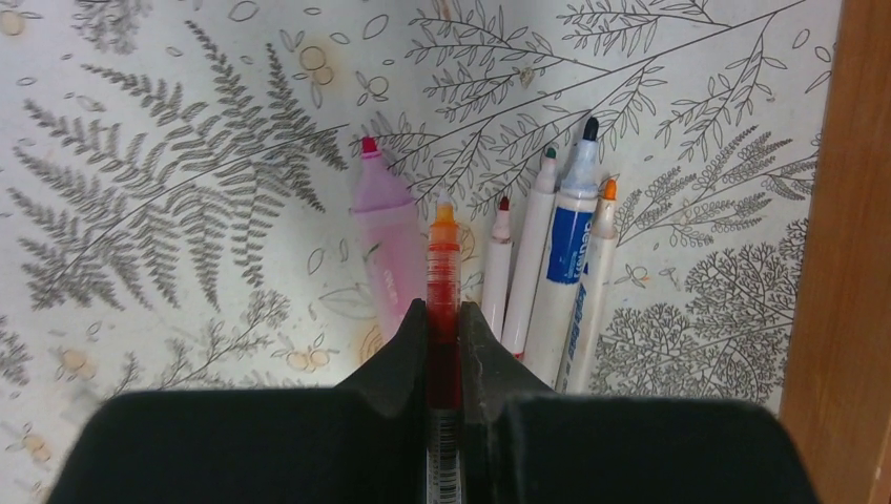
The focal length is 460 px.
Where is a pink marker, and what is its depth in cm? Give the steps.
Pixel: (384, 242)
Opposite edges: (358, 243), (421, 227)
Size in the image = sqrt((421 - 358)^2 + (243 - 227)^2) = 65 px
Actual size ≈ 2.5 cm
Distance from the camera = focal length * actual size / size in the image = 460 * 2.5 / 65 = 17.7 cm
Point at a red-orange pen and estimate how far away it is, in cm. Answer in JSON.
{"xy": [442, 257], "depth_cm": 12.8}
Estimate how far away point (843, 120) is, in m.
0.150
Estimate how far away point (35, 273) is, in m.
0.191
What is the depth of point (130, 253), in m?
0.186
